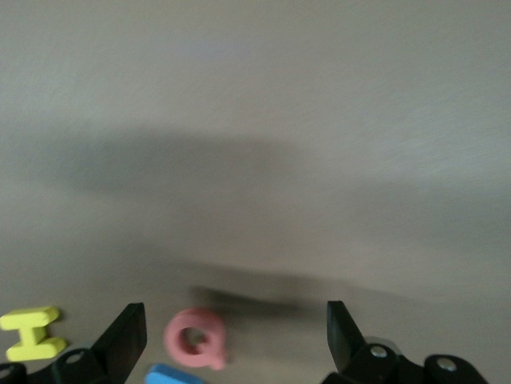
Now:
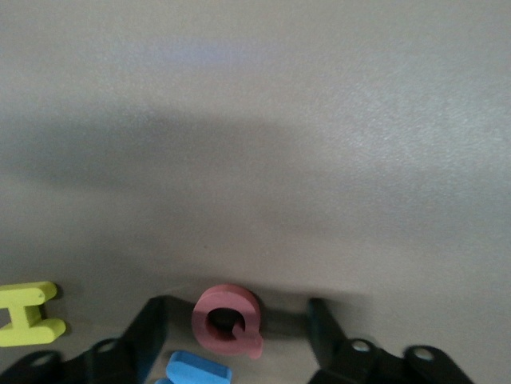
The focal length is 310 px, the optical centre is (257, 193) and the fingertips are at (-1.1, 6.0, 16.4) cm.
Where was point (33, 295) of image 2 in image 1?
[39, 318]
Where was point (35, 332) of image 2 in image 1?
[40, 349]
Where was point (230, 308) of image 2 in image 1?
[198, 327]
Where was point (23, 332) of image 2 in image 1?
[30, 349]
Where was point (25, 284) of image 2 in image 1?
[34, 309]
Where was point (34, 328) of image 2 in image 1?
[39, 345]
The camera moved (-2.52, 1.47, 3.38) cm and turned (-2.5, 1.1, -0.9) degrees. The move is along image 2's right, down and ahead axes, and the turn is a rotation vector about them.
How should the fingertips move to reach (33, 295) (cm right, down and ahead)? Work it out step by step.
Same point in image 1: (39, 318)
Lens distortion: small
Corrected for the turn = (39, 318) rotated by (2.5, -1.1, 0.9) degrees = (32, 301)
Shift in y = 301 − 295 = 6 px, too small to triangulate
Depth ≈ 14.6 cm
Right of the camera ≈ -10.7 cm
Down from the camera ≈ 4.9 cm
From the fingertips = (right, down, depth) − fingertips = (-10.7, 4.9, 14.6) − (-1.1, 6.0, 16.4) = (-9.6, -1.1, -1.8) cm
Would closing now pinch that exact spot? no
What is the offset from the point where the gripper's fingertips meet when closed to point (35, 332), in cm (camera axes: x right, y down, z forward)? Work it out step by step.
Same point in image 1: (40, 349)
Lens distortion: small
Corrected for the turn = (40, 349) rotated by (2.5, -1.1, 0.9) degrees = (33, 331)
Shift in x = 33 − 35 = -2 px, too small to triangulate
Depth ≈ 14.9 cm
Right of the camera ≈ -10.8 cm
Down from the camera ≈ 6.8 cm
From the fingertips = (right, down, depth) − fingertips = (-10.8, 6.8, 14.9) − (-1.1, 6.0, 16.4) = (-9.7, 0.8, -1.5) cm
Would closing now pinch that exact spot? no
